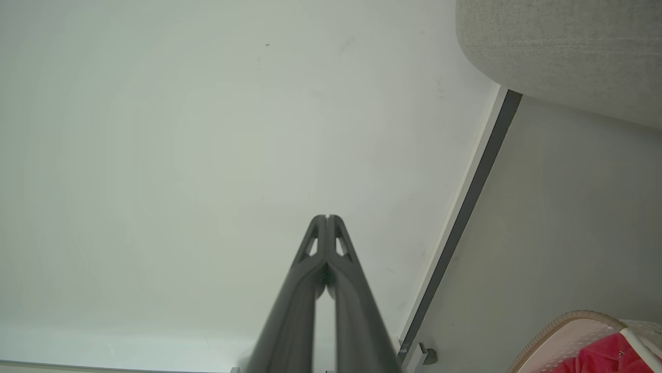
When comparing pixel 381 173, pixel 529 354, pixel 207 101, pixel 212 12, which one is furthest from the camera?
pixel 381 173

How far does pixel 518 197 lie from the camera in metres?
0.588

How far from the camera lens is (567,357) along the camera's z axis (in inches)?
14.40

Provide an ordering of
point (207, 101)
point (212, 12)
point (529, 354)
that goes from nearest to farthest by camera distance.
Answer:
point (529, 354) → point (212, 12) → point (207, 101)

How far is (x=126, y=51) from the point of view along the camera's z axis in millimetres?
491

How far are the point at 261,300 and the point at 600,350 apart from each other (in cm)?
84.7

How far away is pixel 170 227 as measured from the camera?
71.3cm

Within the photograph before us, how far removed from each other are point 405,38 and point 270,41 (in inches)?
10.80

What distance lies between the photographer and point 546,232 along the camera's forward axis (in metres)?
0.510

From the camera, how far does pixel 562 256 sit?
18.62 inches

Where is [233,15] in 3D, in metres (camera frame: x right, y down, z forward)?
(-0.185, -0.365, 0.475)

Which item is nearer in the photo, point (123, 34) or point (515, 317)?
point (123, 34)

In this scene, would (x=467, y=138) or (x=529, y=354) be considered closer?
(x=529, y=354)

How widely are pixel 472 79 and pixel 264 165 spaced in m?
0.527

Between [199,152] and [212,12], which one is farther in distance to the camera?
[199,152]

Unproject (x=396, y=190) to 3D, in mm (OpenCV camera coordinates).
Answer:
(182, -42, 695)

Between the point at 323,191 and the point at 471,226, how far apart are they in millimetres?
456

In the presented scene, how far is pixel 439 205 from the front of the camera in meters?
0.729

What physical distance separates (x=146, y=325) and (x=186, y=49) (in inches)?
37.61

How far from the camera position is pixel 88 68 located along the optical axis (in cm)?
50.0

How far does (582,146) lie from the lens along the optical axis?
445 millimetres

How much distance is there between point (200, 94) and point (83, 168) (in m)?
0.372

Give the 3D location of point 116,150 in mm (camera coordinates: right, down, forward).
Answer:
(-513, -133, 592)
